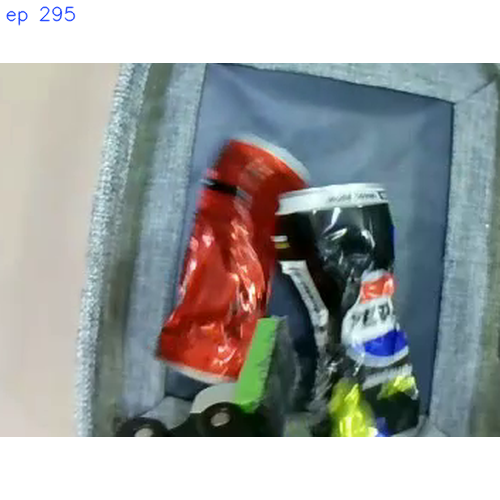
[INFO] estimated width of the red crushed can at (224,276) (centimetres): 5
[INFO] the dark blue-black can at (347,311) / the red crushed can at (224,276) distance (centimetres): 7
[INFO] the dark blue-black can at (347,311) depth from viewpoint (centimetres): 23
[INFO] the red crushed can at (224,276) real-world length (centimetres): 12
